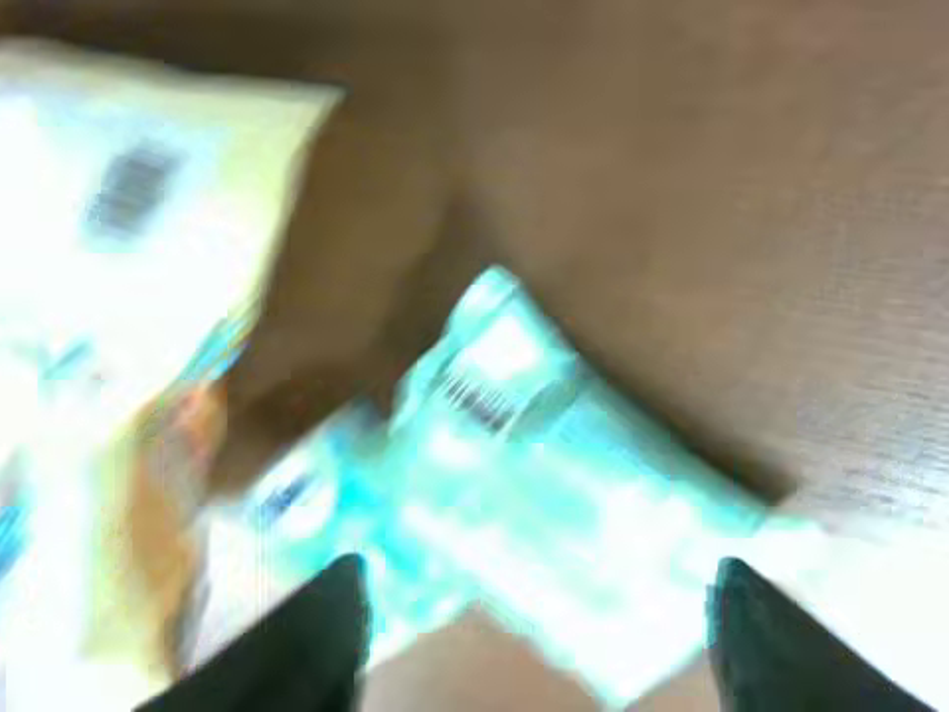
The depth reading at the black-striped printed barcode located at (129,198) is 160 mm.
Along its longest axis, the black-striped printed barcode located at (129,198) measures 26 mm.
